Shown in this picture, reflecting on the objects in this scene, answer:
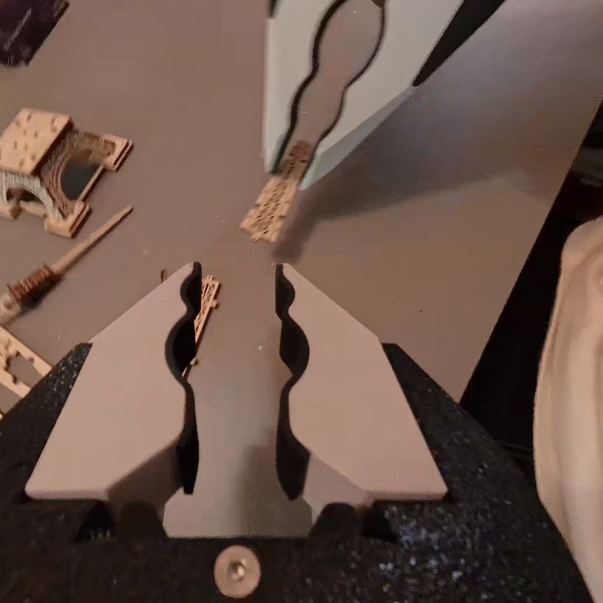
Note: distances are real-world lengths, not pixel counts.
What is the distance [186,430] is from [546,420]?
0.675 ft

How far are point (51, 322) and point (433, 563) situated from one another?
0.764 ft

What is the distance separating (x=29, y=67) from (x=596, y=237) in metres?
0.460

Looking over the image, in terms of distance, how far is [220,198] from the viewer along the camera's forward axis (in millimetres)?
240

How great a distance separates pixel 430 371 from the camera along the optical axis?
0.188 meters

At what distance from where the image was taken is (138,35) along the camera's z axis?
0.320m

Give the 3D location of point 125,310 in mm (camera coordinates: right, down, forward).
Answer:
(-106, 5, 212)

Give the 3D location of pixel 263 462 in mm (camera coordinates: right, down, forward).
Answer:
(-19, 74, 175)

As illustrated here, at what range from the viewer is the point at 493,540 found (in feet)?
0.204

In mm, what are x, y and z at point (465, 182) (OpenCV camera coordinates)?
(86, -65, 229)

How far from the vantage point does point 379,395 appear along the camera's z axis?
3.33 inches

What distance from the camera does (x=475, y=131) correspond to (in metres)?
0.243

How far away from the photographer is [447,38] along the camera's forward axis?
15.8 centimetres

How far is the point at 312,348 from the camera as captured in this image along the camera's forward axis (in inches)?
3.75

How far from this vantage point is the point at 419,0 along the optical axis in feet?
0.502
